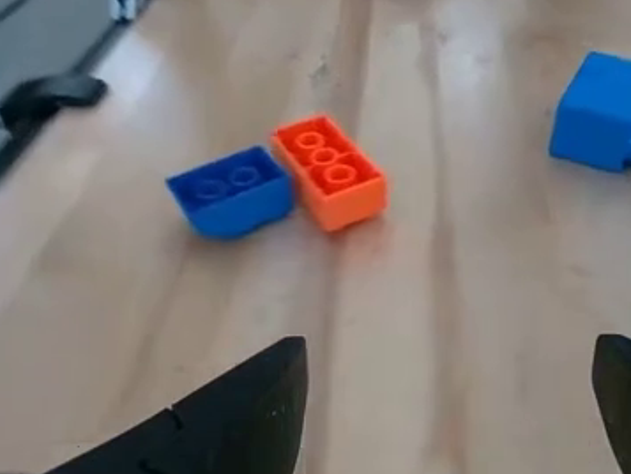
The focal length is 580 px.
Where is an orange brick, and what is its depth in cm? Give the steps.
Position in the image: (342, 179)
Edges: (298, 187), (364, 152)
Apparent span = sqrt((364 - 298)^2 + (187 - 152)^2) = 75 px
Physical span ≈ 3.5 cm
Distance = focal length * physical span / apparent span = 580 * 3.5 / 75 = 27.1 cm
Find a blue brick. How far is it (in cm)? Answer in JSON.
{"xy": [235, 195], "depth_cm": 25.9}
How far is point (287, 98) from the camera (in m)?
0.354
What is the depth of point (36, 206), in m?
0.283
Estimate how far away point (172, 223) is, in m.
0.272
